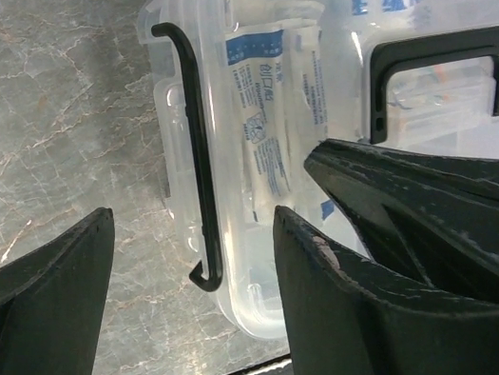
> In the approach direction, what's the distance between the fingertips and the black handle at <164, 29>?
4.8 cm
